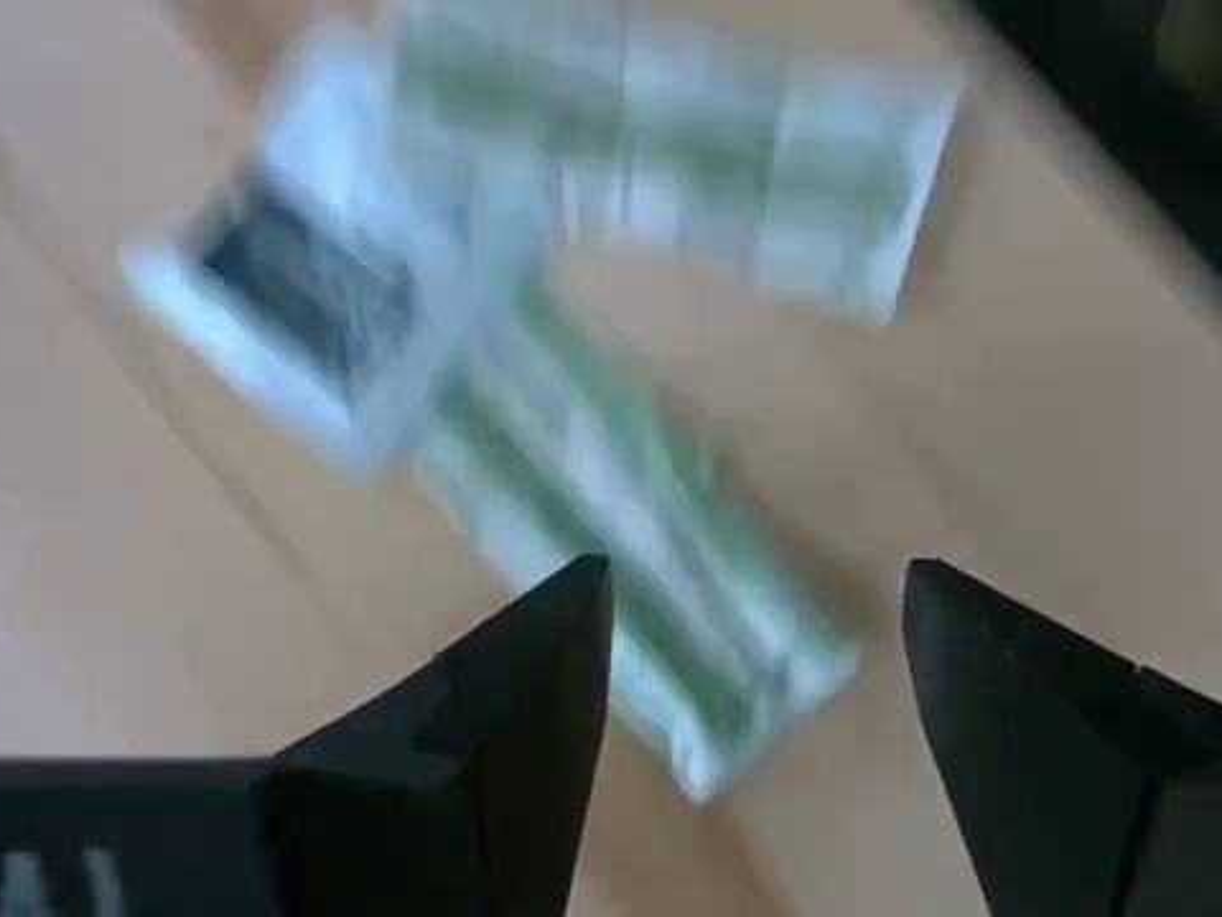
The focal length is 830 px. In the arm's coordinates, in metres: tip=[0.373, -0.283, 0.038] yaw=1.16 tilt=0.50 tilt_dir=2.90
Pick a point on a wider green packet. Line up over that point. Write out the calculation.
Wider green packet: pixel (681, 128)
Where the gripper would land: (774, 605)
Error right in the image ≈ -0.014 m
Error up in the image ≈ 0.079 m
Image right, in the arm's axes = (cos(yaw), sin(yaw)) = (cos(1.16), sin(1.16)) = (0.399, 0.917)
Image up, in the arm's axes = (-sin(yaw), cos(yaw)) = (-0.917, 0.399)
Move = error right × image right + error up × image up = -0.014 × (0.399, 0.917) + 0.079 × (-0.917, 0.399) = (-0.078, 0.019) m
Target = tip + move = (0.373, -0.283) + (-0.078, 0.019) = (0.295, -0.264) m
Length of the move = √((-0.078)² + 0.019²) = 0.080 m
Lined up already (within 0.02 m)? 0.080 ≥ 0.02, so no
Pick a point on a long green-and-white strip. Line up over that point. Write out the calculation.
Long green-and-white strip: pixel (645, 599)
Where the gripper would land: (774, 605)
Error right in the image ≈ -0.021 m
Error up in the image ≈ 0.001 m
Image right, in the arm's axes = (cos(yaw), sin(yaw)) = (cos(1.16), sin(1.16)) = (0.399, 0.917)
Image up, in the arm's axes = (-sin(yaw), cos(yaw)) = (-0.917, 0.399)
Move = error right × image right + error up × image up = -0.021 × (0.399, 0.917) + 0.001 × (-0.917, 0.399) = (-0.009, -0.019) m
Target = tip + move = (0.373, -0.283) + (-0.009, -0.019) = (0.364, -0.302) m
Length of the move = √((-0.009)² + (-0.019)²) = 0.021 m
Lined up already (within 0.02 m)? 0.021 ≥ 0.02, so no
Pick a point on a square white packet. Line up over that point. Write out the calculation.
Square white packet: pixel (299, 255)
Where the gripper would land: (774, 605)
Error right in the image ≈ -0.080 m
Error up in the image ≈ 0.059 m
Image right, in the arm's axes = (cos(yaw), sin(yaw)) = (cos(1.16), sin(1.16)) = (0.399, 0.917)
Image up, in the arm's axes = (-sin(yaw), cos(yaw)) = (-0.917, 0.399)
Move = error right × image right + error up × image up = -0.080 × (0.399, 0.917) + 0.059 × (-0.917, 0.399) = (-0.086, -0.050) m
Target = tip + move = (0.373, -0.283) + (-0.086, -0.050) = (0.287, -0.333) m
Length of the move = √((-0.086)² + (-0.050)²) = 0.099 m
Lined up already (within 0.02 m)? 0.099 ≥ 0.02, so no
